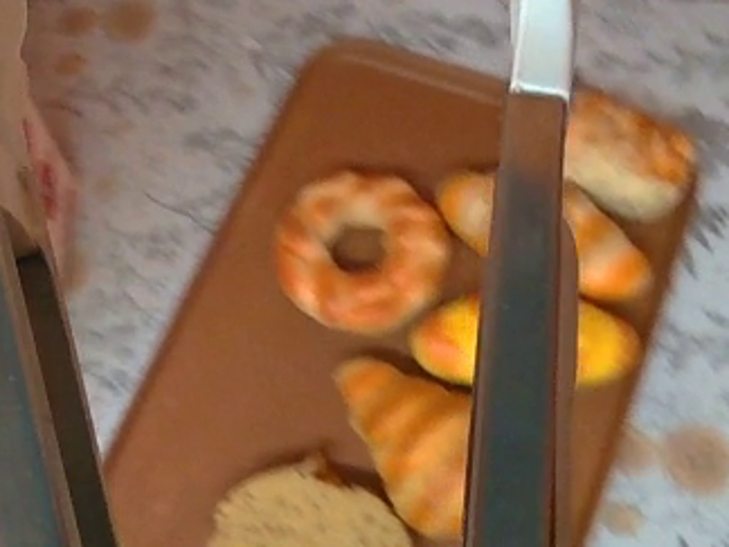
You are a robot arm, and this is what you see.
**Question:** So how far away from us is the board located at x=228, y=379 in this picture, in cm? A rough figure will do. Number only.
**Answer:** 52

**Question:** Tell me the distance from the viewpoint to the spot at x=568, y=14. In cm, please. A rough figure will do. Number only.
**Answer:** 10

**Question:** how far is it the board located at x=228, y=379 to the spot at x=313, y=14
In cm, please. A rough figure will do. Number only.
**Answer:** 28

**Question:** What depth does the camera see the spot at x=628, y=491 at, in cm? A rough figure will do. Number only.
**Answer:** 50

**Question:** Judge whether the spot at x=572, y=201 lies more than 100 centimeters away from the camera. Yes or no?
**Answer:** No.

